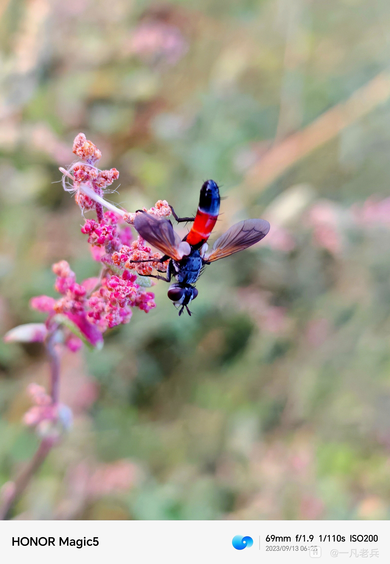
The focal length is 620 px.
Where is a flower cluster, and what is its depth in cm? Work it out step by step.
Position in the image: (113, 259)
Endpoints: (45, 417), (115, 169)
Span in pixels = √((115 − 45)² + (417 − 169)²) = 258 px
True span ≈ 1.9 cm
Depth = focal length × true span ÷ span in pixels = 620 × 1.9 ÷ 258 = 4.6 cm
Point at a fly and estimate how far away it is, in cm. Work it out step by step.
Position in the image: (196, 243)
Endpoints: (153, 277), (263, 219)
Span in pixels = √((263 − 153)² + (277 − 219)²) = 124 px
True span ≈ 1.0 cm
Depth = focal length × true span ÷ span in pixels = 620 × 1.0 ÷ 124 = 5.0 cm
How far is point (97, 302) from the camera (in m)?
0.05
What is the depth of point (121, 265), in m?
0.05
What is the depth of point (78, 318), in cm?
4.9
